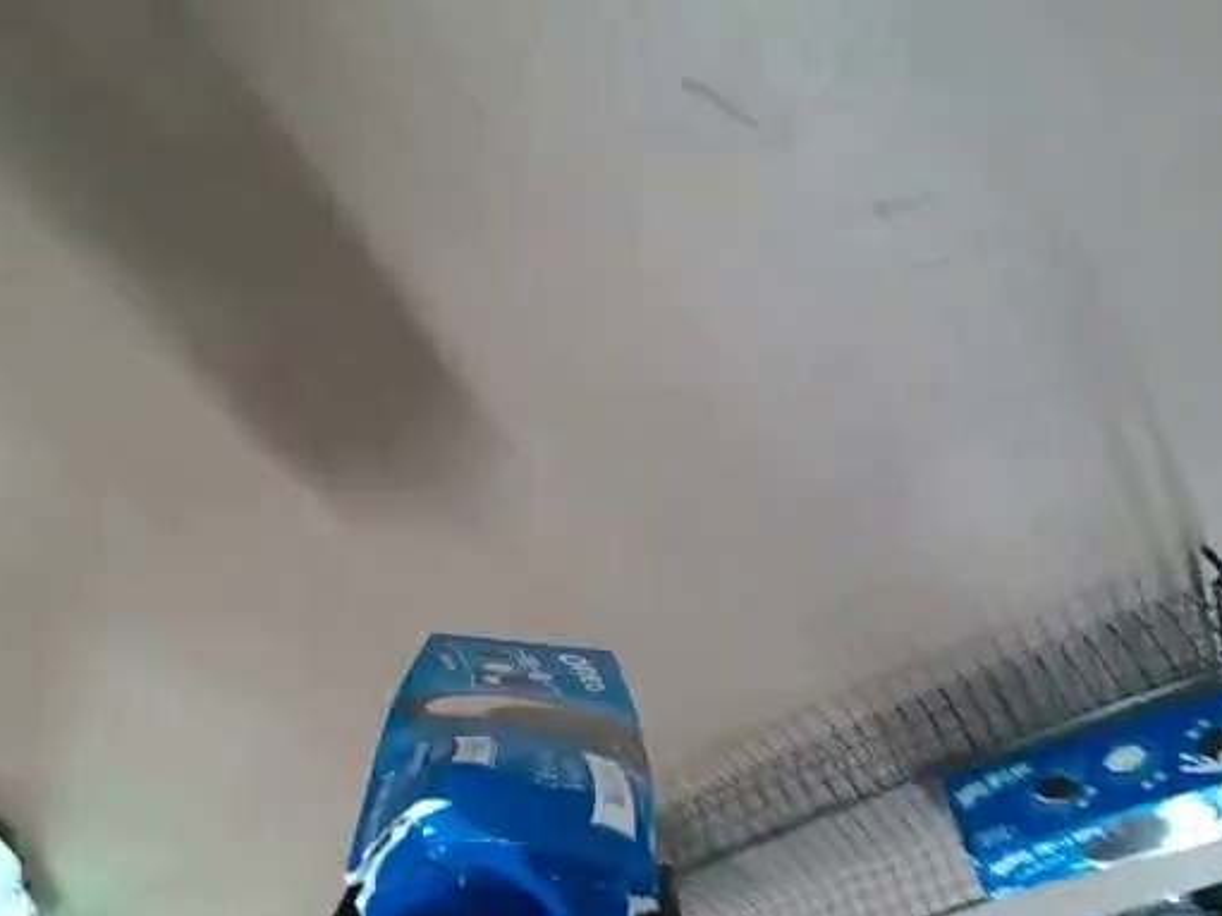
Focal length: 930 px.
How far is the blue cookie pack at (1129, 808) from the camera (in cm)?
52.7
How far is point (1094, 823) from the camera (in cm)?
51.6
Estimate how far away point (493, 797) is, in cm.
14.6
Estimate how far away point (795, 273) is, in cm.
33.9
